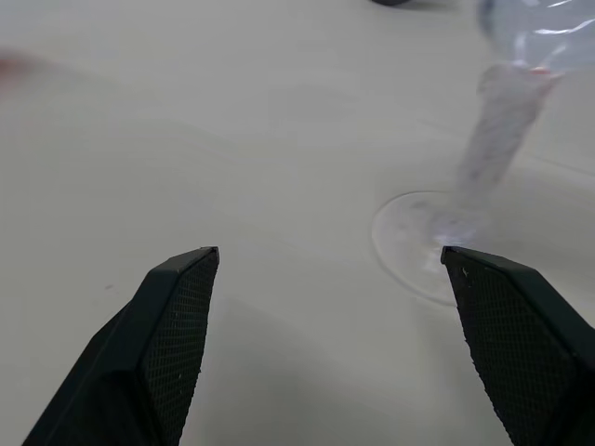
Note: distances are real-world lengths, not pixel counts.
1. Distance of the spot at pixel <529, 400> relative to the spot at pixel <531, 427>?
0.5 cm
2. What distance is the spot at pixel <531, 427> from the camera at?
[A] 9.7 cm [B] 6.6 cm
[B] 6.6 cm
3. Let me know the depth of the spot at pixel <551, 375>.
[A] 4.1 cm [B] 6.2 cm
[B] 6.2 cm
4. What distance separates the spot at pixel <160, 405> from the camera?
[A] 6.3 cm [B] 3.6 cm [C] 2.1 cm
[A] 6.3 cm
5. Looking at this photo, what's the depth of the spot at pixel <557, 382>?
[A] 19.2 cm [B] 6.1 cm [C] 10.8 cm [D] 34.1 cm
[B] 6.1 cm
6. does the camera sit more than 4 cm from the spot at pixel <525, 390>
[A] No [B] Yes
[B] Yes
